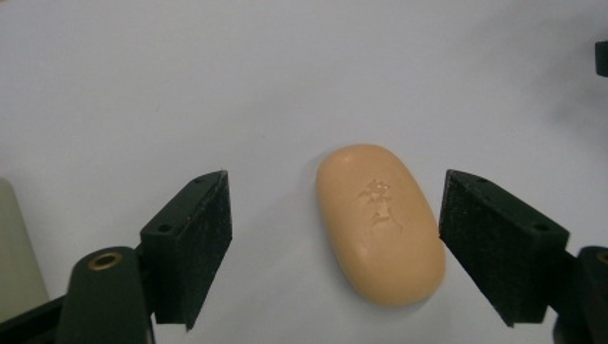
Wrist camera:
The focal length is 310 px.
(1) What gripper opening do I need for the soap at <379, 218>? No need to be exact.
Solution: Approx. 56 millimetres.
(2) How long is the soap at <379, 218> physically? No need to be exact.
Solution: Approx. 89 millimetres.
(3) How much distance separates the camera from the soap at <379, 218>? No need to be exact.
Solution: Approx. 158 millimetres.
